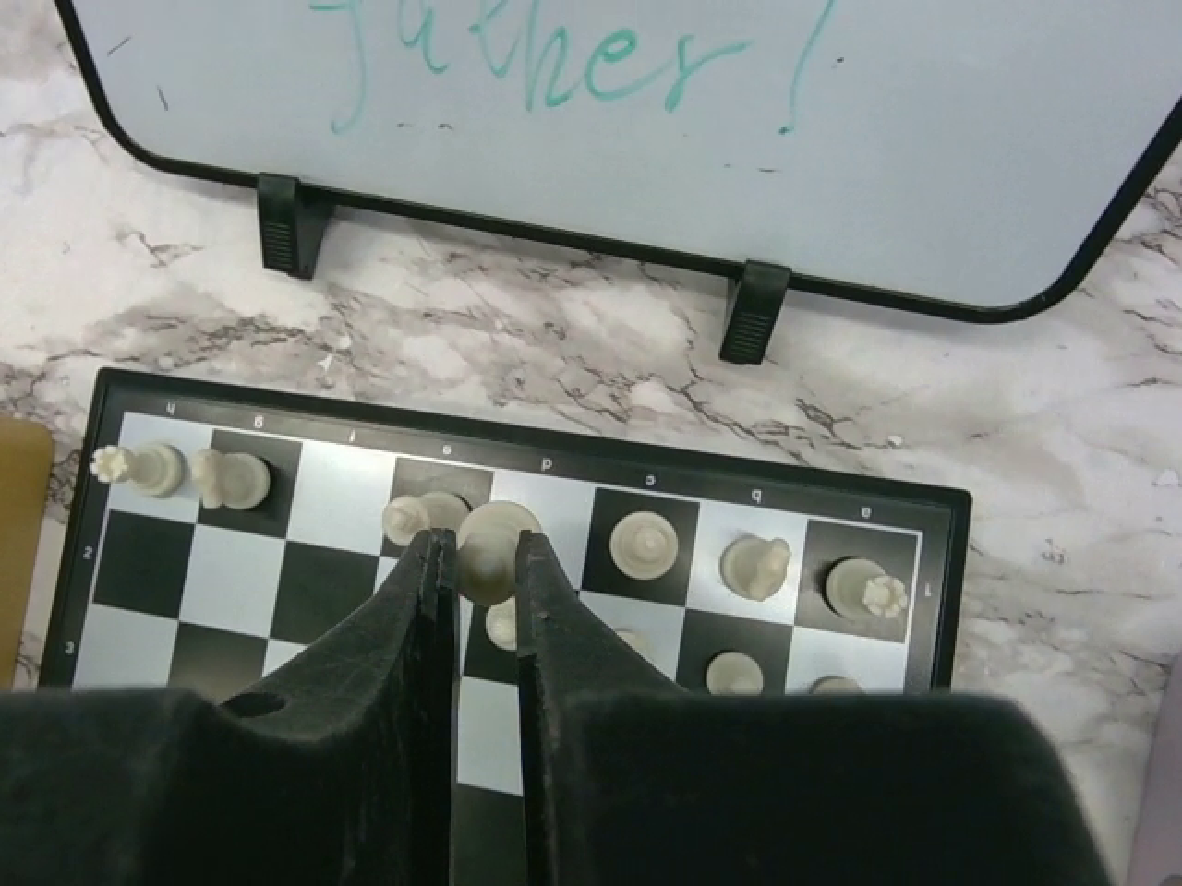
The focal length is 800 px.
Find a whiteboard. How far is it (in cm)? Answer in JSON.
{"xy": [654, 111], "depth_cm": 21.1}
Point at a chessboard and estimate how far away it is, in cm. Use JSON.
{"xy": [183, 573], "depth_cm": 26.0}
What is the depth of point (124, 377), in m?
0.270
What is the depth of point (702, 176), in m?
0.220
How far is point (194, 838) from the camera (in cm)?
3.6
